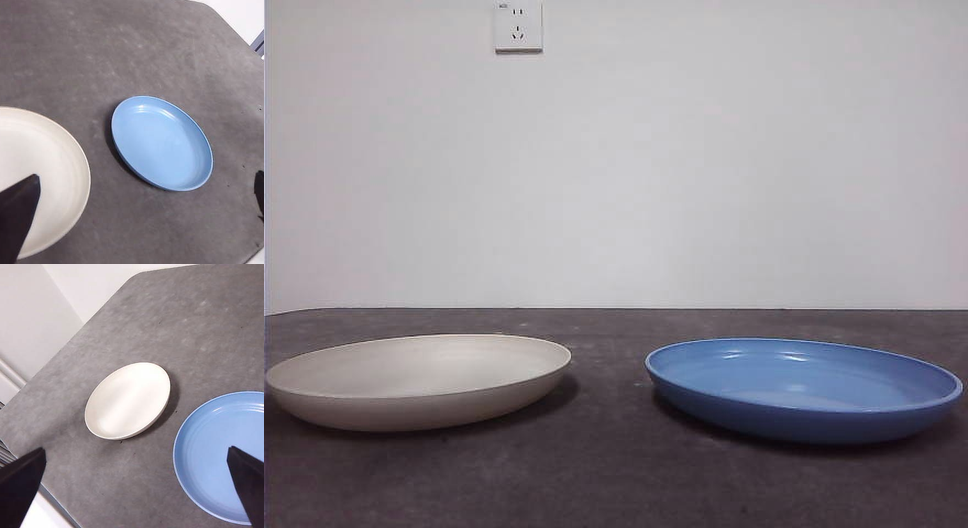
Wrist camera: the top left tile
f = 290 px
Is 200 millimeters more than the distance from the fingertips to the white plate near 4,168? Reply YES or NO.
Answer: NO.
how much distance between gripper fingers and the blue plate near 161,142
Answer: Distance from the claw tips to the blue plate near 161,142 is estimated at 40.6 centimeters.
